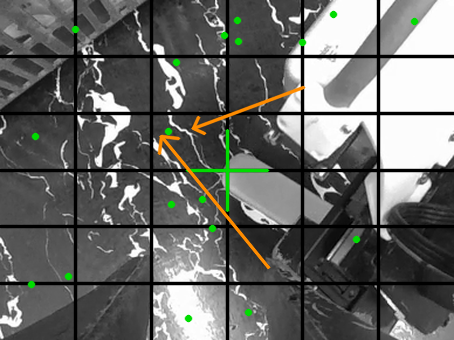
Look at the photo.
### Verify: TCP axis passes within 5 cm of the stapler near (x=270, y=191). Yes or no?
No

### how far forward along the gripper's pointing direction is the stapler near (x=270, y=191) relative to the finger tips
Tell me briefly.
11.8 cm forward.

